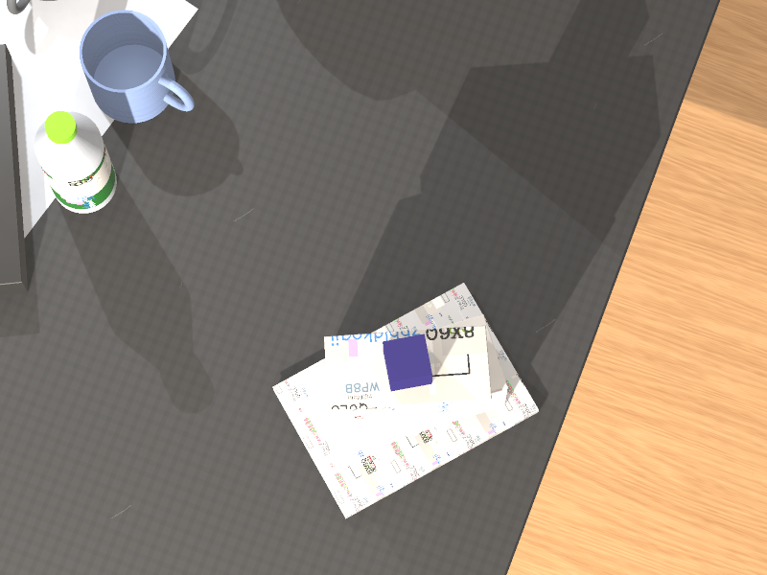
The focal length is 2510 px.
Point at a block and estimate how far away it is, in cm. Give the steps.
Pixel: (407, 362)
Endpoints: (403, 337), (412, 386)
Apparent size = sqrt((412 - 403)**2 + (386 - 337)**2) = 50 px
Actual size ~ 4.8 cm
Depth = focal length * actual size / apparent size = 2510 * 4.8 / 50 = 241.0 cm
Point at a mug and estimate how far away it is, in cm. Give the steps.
Pixel: (130, 67)
Endpoints: (104, 14), (152, 118)
Apparent size = sqrt((152 - 104)**2 + (118 - 14)**2) = 115 px
Actual size ~ 12.3 cm
Depth = focal length * actual size / apparent size = 2510 * 12.3 / 115 = 268.5 cm
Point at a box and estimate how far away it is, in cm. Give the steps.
Pixel: (370, 382)
Endpoints: (327, 378), (488, 367)
Apparent size = sqrt((488 - 327)**2 + (378 - 367)**2) = 161 px
Actual size ~ 15.4 cm
Depth = focal length * actual size / apparent size = 2510 * 15.4 / 161 = 240.1 cm
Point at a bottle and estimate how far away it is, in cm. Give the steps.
Pixel: (75, 161)
Endpoints: (45, 175), (105, 147)
Apparent size = sqrt((105 - 45)**2 + (175 - 147)**2) = 66 px
Actual size ~ 6.6 cm
Depth = focal length * actual size / apparent size = 2510 * 6.6 / 66 = 251.0 cm
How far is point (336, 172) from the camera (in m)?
2.606
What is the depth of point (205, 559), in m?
2.505
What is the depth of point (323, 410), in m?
2.439
